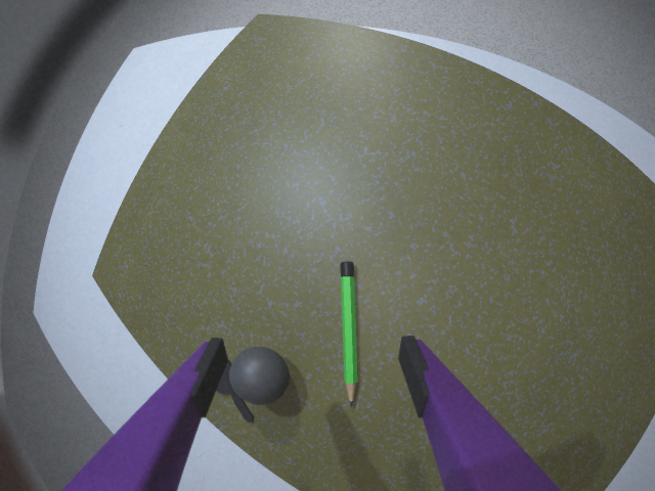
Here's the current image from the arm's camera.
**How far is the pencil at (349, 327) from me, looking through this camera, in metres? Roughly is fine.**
Roughly 0.17 meters

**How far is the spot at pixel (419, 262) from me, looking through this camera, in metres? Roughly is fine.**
Roughly 0.18 meters

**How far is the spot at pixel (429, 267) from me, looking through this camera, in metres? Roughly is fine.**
Roughly 0.17 meters

